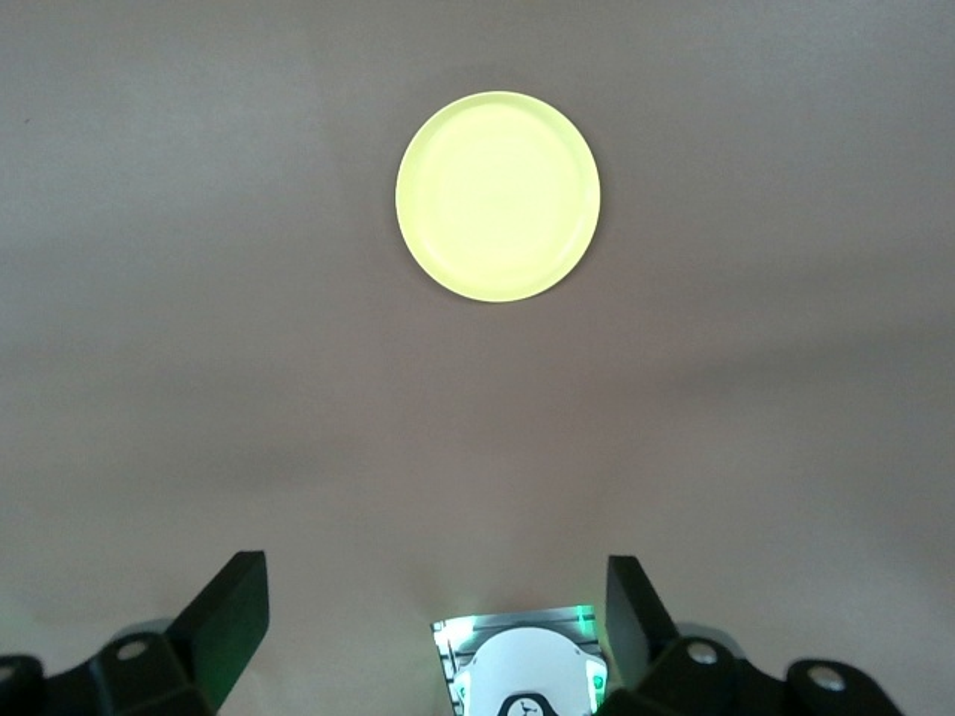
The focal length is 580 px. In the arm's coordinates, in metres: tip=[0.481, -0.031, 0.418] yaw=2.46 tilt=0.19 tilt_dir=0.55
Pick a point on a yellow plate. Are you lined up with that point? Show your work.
Yellow plate: at (499, 196)
Going straight down, the gripper lands at: (492, 297)
Error right in the image: about 0.006 m
Error up in the image: about 0.095 m
Image right, in the arm's axes = (cos(yaw), sin(yaw)) = (cos(2.46), sin(2.46)) = (-0.777, 0.630)
Image up, in the arm's axes = (-sin(yaw), cos(yaw)) = (-0.630, -0.777)
Move = error right * image right + error up * image up = 0.006 * (-0.777, 0.630) + 0.095 * (-0.630, -0.777) = (-0.065, -0.070) m
Target = tip + move = (0.481, -0.031) + (-0.065, -0.070) = (0.416, -0.101) m
Distance to move = sqrt((-0.065)^2 + (-0.070)^2) = 0.096 m
Lined up (within 0.02 m)? 0.096 >= 0.02, so no
